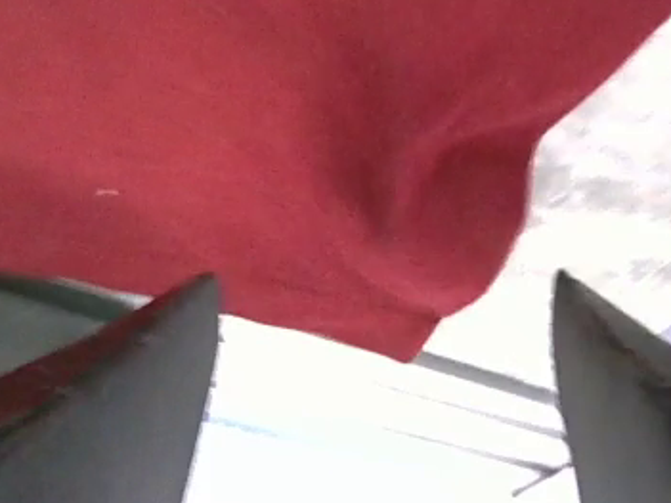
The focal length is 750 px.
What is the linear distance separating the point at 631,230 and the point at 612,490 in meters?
0.122

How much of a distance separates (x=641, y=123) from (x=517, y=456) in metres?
0.195

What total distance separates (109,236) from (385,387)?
0.113m

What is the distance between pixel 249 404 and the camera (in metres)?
0.295

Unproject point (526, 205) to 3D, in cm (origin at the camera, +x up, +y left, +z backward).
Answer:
(1.2, -5.1, -19.8)

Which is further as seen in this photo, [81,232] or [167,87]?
[81,232]

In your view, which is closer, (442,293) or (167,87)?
(167,87)

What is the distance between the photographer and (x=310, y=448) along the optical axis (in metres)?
0.327

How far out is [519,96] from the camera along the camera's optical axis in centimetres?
17.1

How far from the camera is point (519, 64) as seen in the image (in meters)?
0.164

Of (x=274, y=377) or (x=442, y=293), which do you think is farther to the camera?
(x=274, y=377)

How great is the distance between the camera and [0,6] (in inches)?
6.24

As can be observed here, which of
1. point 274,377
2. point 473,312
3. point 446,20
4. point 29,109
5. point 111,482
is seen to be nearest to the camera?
point 111,482

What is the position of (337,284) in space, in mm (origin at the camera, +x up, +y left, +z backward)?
(-10, -1, -231)

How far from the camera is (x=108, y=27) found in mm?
162

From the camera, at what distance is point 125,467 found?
10.7 centimetres

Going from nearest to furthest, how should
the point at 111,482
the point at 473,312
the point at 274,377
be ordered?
the point at 111,482 < the point at 473,312 < the point at 274,377

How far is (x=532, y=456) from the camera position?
1.078ft

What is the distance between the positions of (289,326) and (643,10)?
14.6cm

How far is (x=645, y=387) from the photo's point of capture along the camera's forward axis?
0.088m

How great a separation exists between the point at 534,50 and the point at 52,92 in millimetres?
110

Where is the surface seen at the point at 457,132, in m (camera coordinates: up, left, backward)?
(0.029, -0.030, -0.180)

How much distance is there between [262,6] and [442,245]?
8.6 centimetres
